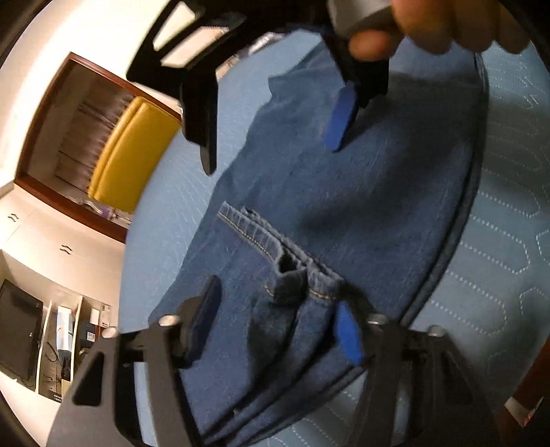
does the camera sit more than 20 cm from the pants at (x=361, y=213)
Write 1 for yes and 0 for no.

0

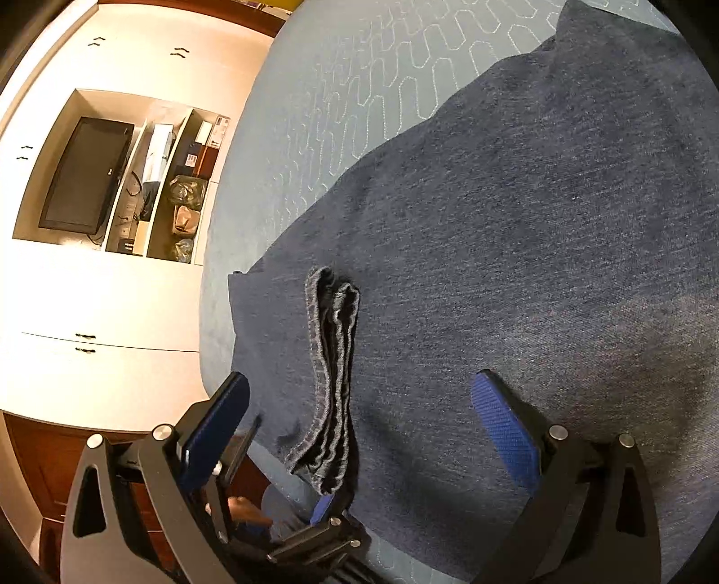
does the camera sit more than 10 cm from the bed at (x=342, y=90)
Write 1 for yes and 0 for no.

1

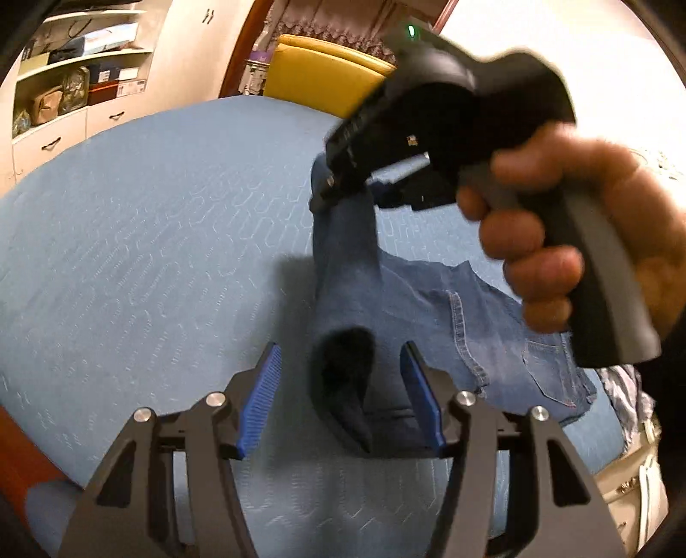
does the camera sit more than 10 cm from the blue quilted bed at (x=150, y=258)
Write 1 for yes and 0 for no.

1

